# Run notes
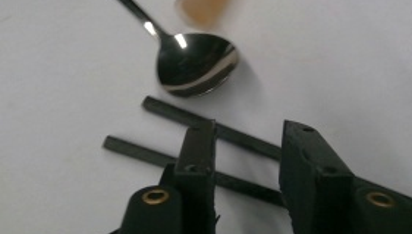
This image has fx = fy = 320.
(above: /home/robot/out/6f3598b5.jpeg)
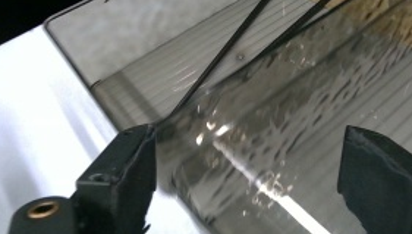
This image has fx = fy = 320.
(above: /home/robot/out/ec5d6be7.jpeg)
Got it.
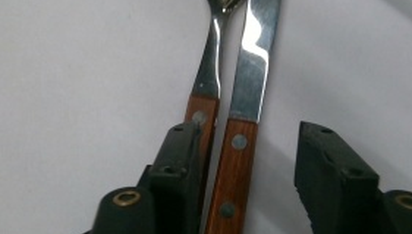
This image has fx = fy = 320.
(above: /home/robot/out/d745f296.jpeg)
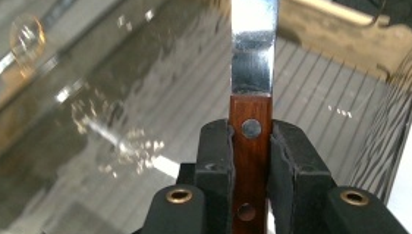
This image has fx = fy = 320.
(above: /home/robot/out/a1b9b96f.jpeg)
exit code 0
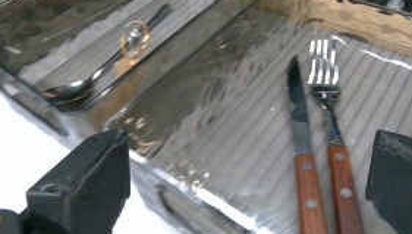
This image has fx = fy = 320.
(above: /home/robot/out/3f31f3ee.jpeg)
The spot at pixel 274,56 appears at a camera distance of 11.6 in.
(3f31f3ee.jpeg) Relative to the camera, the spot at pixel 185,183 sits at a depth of 8.7 in.
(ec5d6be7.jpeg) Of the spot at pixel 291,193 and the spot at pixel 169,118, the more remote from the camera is the spot at pixel 291,193.
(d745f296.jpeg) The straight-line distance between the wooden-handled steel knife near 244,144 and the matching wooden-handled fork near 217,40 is 2.0 in.
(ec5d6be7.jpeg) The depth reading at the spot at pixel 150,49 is 12.9 in.
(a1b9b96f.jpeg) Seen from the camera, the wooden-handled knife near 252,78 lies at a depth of 3.6 in.
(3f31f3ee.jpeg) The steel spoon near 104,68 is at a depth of 12.2 in.
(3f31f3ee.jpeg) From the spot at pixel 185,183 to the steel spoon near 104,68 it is 6.0 in.
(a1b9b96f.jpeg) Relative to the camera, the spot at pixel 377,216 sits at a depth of 2.4 in.
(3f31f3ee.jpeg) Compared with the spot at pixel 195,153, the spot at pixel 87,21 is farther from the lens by 4.3 in.
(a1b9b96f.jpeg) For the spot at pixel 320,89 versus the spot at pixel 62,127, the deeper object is the spot at pixel 320,89.
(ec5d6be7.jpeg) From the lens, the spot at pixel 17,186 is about 10.1 in away.
